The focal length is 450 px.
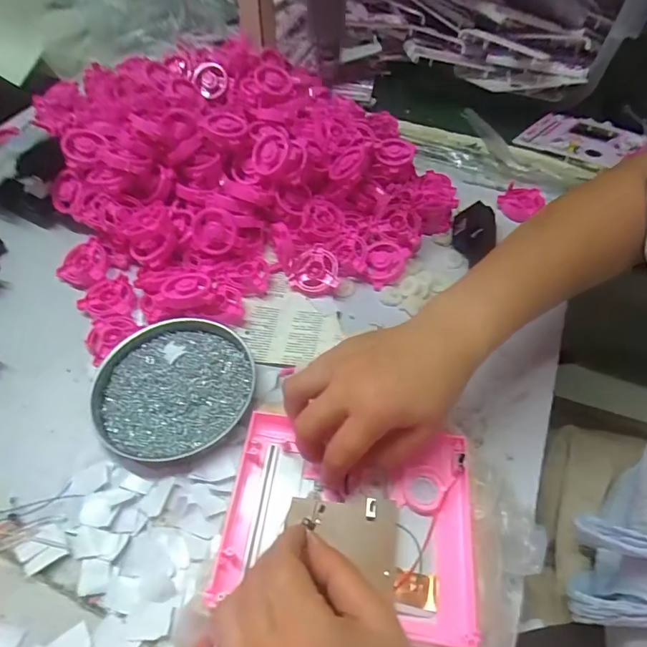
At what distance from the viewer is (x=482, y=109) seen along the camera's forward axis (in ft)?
2.23

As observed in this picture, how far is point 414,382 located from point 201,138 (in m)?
0.39

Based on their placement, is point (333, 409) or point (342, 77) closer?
point (333, 409)

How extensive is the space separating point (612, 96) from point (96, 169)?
763 millimetres

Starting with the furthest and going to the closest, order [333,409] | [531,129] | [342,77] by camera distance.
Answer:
[342,77]
[531,129]
[333,409]

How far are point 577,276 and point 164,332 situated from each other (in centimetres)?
35.5

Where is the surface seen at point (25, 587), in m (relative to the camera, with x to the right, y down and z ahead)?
(-0.202, 0.179, 0.308)

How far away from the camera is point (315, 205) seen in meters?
0.51

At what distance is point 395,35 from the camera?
706 mm

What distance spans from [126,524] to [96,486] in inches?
1.65

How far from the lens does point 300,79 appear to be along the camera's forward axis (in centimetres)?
58.5

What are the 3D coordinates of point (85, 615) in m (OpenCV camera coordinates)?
(-0.156, 0.191, 0.297)

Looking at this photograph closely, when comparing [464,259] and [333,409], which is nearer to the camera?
[333,409]

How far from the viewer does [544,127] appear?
0.64m

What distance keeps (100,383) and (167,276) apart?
0.12 m

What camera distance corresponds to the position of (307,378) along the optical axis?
1.000ft

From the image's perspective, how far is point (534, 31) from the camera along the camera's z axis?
2.124ft

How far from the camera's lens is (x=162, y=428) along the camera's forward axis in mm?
381

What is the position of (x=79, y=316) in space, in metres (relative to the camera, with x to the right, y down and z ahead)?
(-0.243, -0.007, 0.453)

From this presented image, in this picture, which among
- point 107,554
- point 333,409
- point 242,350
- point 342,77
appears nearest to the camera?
point 333,409

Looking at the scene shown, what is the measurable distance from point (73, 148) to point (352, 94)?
41.3cm

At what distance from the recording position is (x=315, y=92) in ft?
1.98
